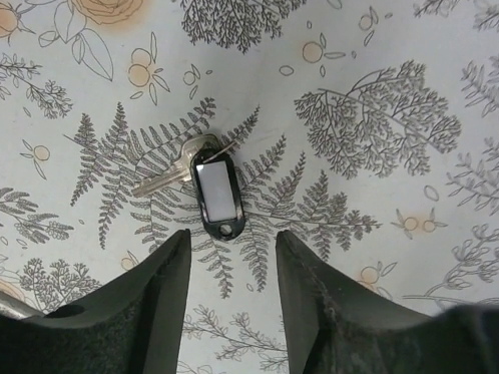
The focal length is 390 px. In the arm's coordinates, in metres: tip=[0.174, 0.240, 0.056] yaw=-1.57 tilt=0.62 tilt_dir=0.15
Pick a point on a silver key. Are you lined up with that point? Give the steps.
Silver key: pixel (177, 171)
Spot straight below the gripper: (246, 200)
Offset right in the picture ≈ -0.034 m
Offset up in the picture ≈ 0.014 m
Picture right, in the arm's axes = (cos(yaw), sin(yaw)) = (cos(-1.57), sin(-1.57)) = (0.001, -1.000)
Picture up, in the arm's axes = (-sin(yaw), cos(yaw)) = (1.000, 0.001)
Move = offset right × picture right + offset up × picture up = -0.034 × (0.001, -1.000) + 0.014 × (1.000, 0.001) = (0.014, 0.034) m
Target = tip + move = (0.174, 0.240) + (0.014, 0.034) = (0.188, 0.274) m
Length of the move = √(0.014² + 0.034²) = 0.037 m
Lined up (within 0.02 m)? 0.037 ≥ 0.02, so no
